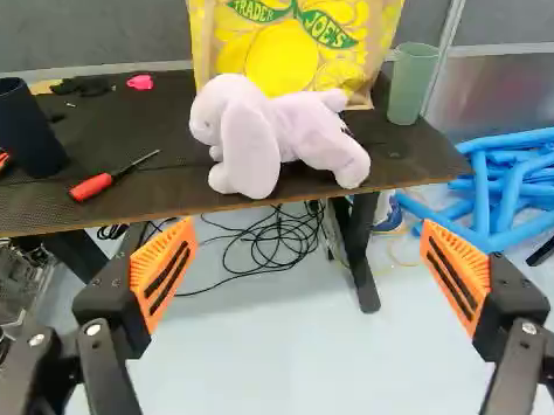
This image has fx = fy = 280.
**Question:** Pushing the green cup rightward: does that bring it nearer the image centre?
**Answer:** no

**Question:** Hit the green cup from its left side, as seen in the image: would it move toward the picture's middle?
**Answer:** no

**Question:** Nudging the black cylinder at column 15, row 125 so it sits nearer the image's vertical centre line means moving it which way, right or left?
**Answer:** right

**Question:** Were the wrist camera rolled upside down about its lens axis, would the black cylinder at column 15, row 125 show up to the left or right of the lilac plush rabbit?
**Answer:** right

